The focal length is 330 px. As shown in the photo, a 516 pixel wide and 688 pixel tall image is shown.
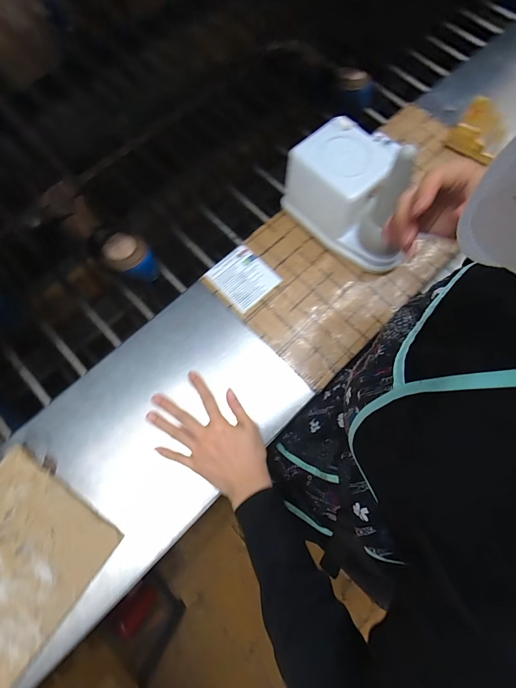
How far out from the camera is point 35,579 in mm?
367

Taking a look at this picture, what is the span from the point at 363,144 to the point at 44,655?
688mm

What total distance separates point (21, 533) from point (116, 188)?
1.247 metres

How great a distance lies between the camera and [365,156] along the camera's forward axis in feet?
1.357

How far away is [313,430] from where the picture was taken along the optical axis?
1.521 feet

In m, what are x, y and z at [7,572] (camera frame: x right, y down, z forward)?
(-0.282, 0.258, 0.369)

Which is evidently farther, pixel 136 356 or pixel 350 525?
pixel 136 356

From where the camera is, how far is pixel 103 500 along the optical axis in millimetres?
397

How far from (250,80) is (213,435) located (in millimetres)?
731

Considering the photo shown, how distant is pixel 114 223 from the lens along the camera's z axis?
1363mm

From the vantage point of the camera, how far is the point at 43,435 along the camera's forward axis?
1.361 ft

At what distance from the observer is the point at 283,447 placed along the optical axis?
0.479 m

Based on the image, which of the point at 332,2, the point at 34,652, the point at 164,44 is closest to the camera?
the point at 34,652

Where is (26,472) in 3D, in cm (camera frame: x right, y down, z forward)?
(-28.0, 15.5, 39.6)

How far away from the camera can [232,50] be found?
1.201 m

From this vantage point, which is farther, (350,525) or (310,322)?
(310,322)

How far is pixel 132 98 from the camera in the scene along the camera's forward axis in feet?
3.436

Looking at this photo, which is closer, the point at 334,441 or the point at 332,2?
the point at 334,441

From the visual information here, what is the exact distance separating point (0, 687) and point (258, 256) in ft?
1.866

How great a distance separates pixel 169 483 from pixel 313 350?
9.91 inches

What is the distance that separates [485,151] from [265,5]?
3.794 feet

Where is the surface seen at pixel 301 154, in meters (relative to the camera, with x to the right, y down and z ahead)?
(0.056, -0.241, 0.416)

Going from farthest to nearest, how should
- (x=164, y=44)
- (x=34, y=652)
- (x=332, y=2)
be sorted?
(x=332, y=2) → (x=164, y=44) → (x=34, y=652)
